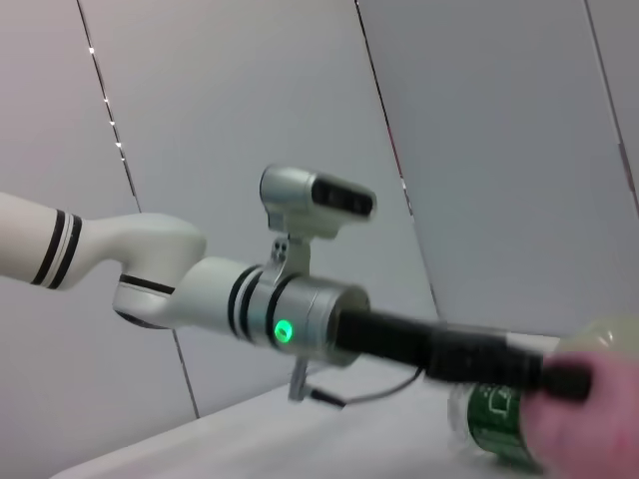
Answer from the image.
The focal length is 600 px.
The distance from the camera to the bottle @ (494, 420) is 43.7 centimetres.
The estimated depth of the point at (307, 142) from the camera is 90.2 centimetres.
The point at (615, 272) appears at a camera distance of 64.2 centimetres.
